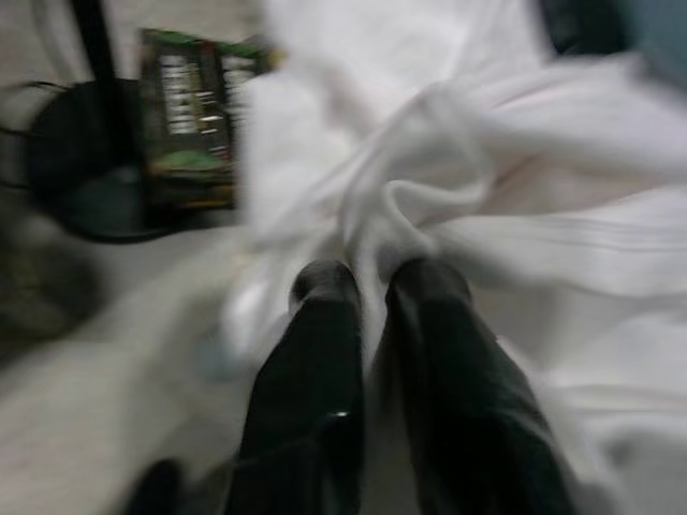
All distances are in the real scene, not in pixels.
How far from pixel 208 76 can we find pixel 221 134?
0.285 ft

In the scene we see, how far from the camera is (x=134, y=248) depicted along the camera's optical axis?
0.787 meters

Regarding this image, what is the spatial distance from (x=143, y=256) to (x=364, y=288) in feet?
2.614

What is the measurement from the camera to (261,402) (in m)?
0.060

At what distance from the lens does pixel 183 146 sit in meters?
0.581

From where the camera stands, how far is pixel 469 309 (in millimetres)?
73

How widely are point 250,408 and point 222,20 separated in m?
0.966

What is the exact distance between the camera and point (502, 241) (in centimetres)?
8.9

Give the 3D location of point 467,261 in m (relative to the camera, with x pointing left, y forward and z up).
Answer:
(-0.024, 0.089, 0.000)

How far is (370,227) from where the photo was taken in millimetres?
88

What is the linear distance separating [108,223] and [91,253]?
0.069 metres

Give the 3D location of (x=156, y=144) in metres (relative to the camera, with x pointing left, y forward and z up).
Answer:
(0.255, 0.574, 0.154)

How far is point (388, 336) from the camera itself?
0.261ft

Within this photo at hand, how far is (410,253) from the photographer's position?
0.085 metres

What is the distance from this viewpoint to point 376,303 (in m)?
0.083

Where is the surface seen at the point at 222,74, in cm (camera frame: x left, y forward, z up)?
(17.9, 61.6, 26.6)
